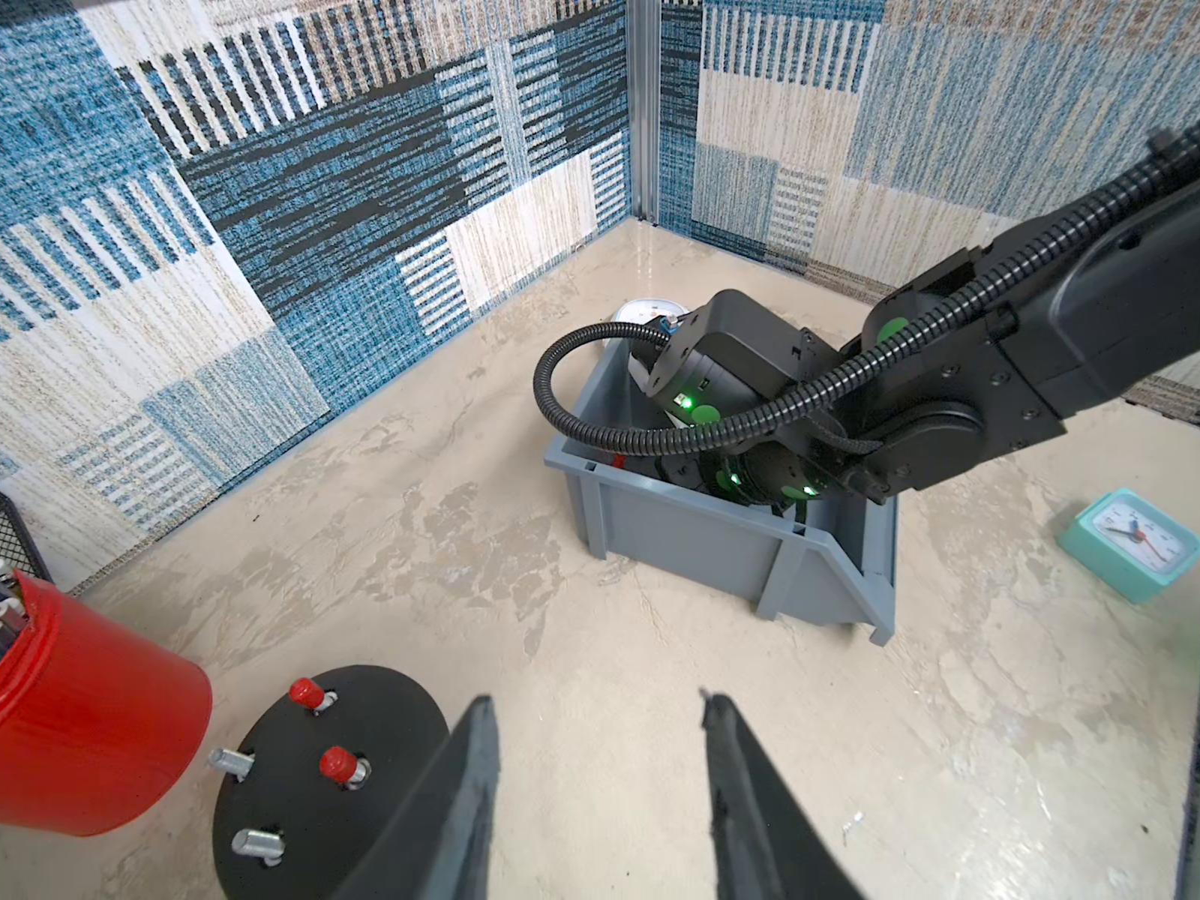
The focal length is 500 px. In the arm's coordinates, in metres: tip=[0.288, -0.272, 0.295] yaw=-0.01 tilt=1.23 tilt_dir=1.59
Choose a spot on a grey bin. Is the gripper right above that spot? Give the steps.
Grey bin: pixel (816, 573)
Where the gripper would land: (647, 874)
Gap right in the image ≈ 0.118 m
Gap up in the image ≈ 0.131 m
Image right, in the arm's axes = (cos(yaw), sin(yaw)) = (cos(-0.01), sin(-0.01)) = (1.000, -0.010)
Image up, in the arm's axes = (-sin(yaw), cos(yaw)) = (0.010, 1.000)
Move = gap right × image right + gap up × image up = 0.118 × (1.000, -0.010) + 0.131 × (0.010, 1.000) = (0.119, 0.130) m
New position = tip + move = (0.288, -0.272) + (0.119, 0.130) = (0.407, -0.142) m
Distance to move = √(0.119² + 0.130²) = 0.176 m
Lined up (within 0.02 m)? 0.176 ≥ 0.02, so no
